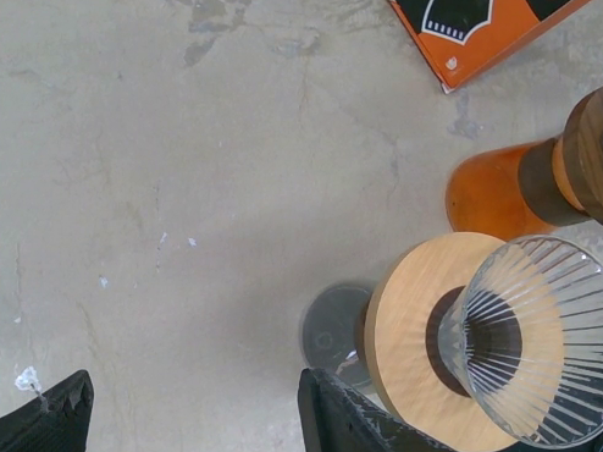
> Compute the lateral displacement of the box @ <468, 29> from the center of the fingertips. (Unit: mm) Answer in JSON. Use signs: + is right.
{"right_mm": 197}
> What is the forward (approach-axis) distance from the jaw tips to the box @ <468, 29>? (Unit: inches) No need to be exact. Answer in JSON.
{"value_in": 14}
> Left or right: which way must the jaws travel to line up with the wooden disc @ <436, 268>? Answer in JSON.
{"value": "right"}
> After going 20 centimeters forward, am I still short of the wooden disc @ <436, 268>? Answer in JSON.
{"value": false}
